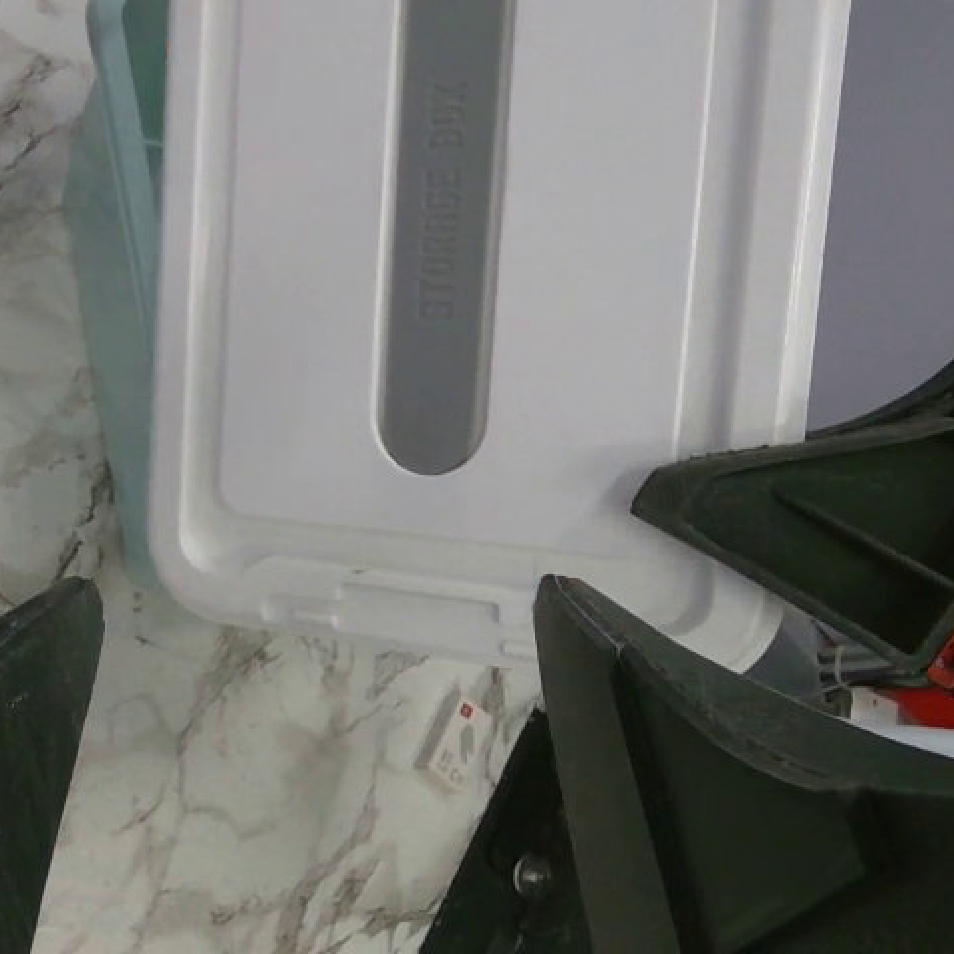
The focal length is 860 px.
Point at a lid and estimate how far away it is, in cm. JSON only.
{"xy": [487, 301], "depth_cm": 26.6}
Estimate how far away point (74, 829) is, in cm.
41.8
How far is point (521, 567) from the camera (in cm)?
26.9
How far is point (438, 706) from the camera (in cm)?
55.9
